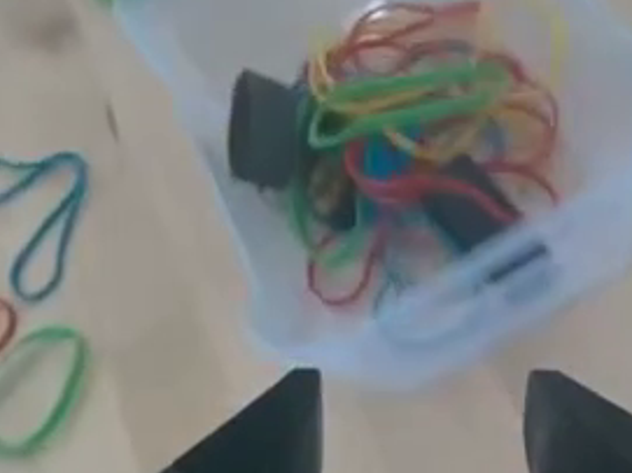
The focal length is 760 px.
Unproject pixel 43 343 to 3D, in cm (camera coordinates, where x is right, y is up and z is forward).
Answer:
(-12.6, -5.0, 35.5)

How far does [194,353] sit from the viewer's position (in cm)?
31.9

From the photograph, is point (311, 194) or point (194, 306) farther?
point (194, 306)

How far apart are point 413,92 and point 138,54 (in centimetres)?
18.5

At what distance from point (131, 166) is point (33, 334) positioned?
0.308 feet

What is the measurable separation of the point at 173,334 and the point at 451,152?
0.140 meters

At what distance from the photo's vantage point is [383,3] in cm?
36.7

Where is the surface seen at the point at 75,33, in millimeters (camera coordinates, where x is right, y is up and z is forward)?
(-138, 116, 451)

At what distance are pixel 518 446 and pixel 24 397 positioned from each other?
0.728 ft

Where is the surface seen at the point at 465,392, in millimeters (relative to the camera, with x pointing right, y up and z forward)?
(54, -56, 266)

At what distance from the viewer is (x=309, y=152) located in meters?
0.305

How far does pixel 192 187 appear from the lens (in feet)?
1.189

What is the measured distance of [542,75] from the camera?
31.3 cm

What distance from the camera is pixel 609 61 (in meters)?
0.305

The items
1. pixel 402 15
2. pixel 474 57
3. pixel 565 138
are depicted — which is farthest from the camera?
pixel 402 15

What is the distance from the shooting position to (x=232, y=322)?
319 mm

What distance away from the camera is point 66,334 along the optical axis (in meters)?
0.351

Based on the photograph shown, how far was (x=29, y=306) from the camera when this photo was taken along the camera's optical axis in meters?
0.369

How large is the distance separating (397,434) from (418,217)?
0.085m

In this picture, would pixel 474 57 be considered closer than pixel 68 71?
Yes

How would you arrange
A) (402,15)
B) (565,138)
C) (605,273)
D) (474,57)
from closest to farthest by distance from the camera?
(605,273) → (565,138) → (474,57) → (402,15)

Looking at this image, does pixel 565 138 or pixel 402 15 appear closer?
pixel 565 138

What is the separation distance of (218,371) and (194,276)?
0.159 feet
